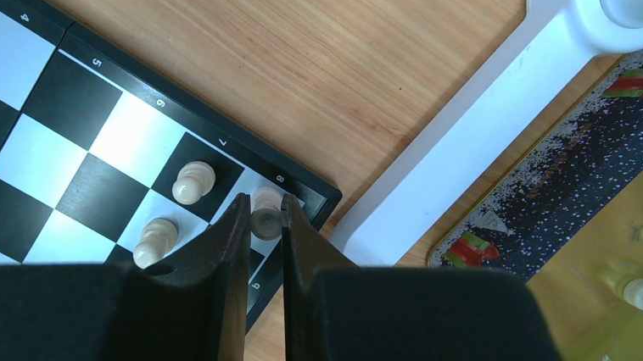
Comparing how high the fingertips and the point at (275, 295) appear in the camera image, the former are higher.
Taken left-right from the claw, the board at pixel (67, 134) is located 9 centimeters to the left.
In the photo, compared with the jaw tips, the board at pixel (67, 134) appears higher.
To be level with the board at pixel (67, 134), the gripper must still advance 3 centimeters.
